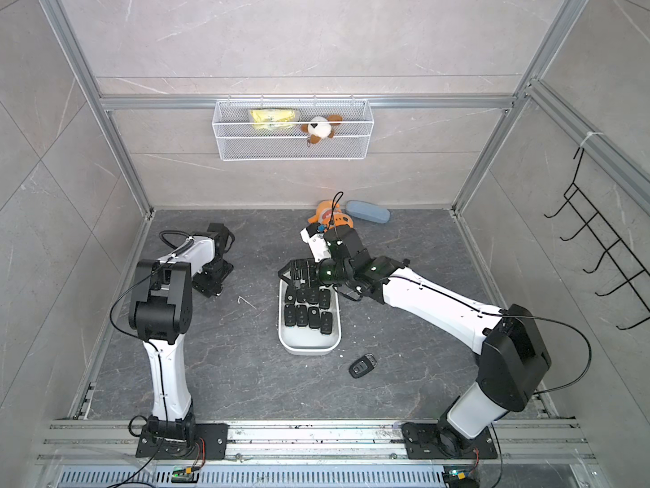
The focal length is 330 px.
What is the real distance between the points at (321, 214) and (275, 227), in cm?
17.6
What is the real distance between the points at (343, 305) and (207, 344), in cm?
40.9
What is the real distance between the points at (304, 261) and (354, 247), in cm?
13.1
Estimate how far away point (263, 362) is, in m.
0.867
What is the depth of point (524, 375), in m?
0.447
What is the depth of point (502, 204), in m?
1.038
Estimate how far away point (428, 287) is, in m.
0.545
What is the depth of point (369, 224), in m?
1.183
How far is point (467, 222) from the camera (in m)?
1.256
